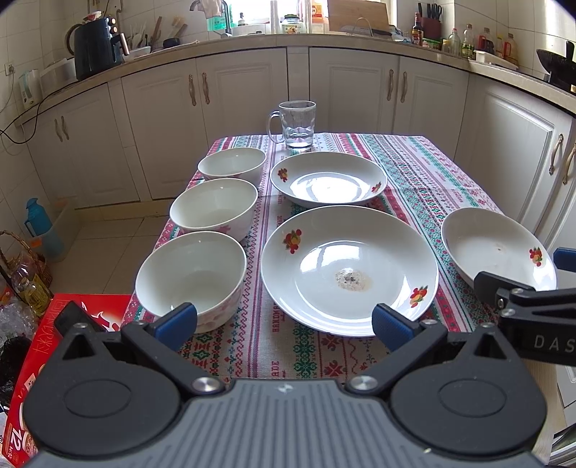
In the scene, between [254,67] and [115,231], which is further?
[115,231]

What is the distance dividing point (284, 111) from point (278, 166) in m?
0.157

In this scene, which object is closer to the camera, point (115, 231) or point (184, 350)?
point (184, 350)

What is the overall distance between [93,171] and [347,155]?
4.539ft

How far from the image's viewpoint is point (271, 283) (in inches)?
9.89

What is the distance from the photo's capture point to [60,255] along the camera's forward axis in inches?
43.90

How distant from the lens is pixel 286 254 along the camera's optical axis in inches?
11.66

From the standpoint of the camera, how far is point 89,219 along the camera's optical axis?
135.1cm

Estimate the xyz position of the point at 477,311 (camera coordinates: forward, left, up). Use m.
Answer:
(0.227, -0.208, -0.074)

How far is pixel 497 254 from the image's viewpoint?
0.279m

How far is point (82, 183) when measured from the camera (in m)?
1.203

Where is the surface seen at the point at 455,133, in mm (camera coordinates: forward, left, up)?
(1042, -834, 534)

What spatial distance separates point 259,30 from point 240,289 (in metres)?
1.481

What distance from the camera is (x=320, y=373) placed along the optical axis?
204 mm

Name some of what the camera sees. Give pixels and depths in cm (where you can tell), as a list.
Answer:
- glass mug (297, 124)
- table (425, 169): 47.6 cm
- soiled plate (349, 270): 28.3 cm

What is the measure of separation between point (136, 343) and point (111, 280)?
1210 millimetres

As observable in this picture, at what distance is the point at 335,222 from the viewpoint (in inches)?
12.76

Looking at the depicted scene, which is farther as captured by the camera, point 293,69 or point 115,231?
point 115,231
